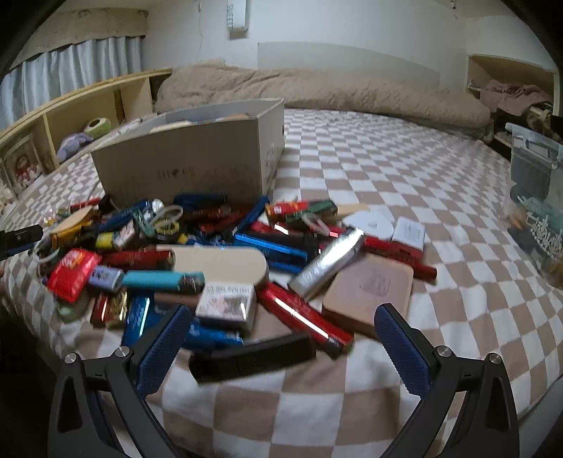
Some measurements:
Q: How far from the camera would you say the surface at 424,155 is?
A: About 0.461 meters.
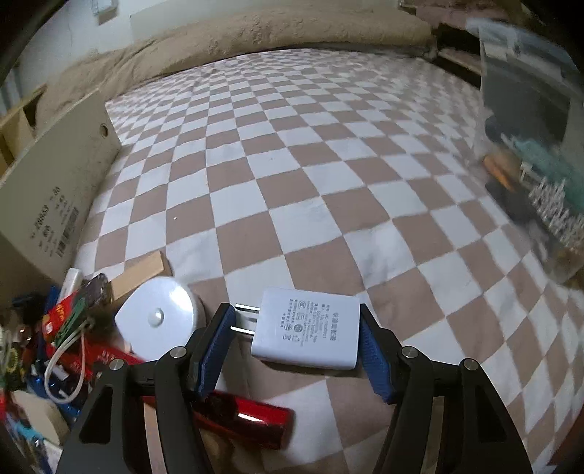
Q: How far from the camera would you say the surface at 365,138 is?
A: About 0.213 meters.
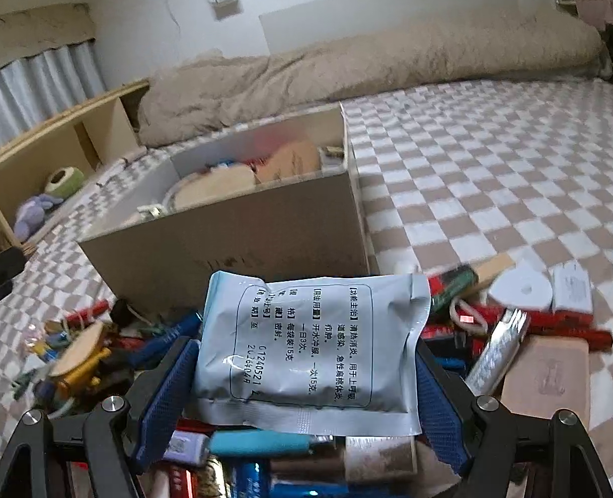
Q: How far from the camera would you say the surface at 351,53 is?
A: About 0.913 meters.
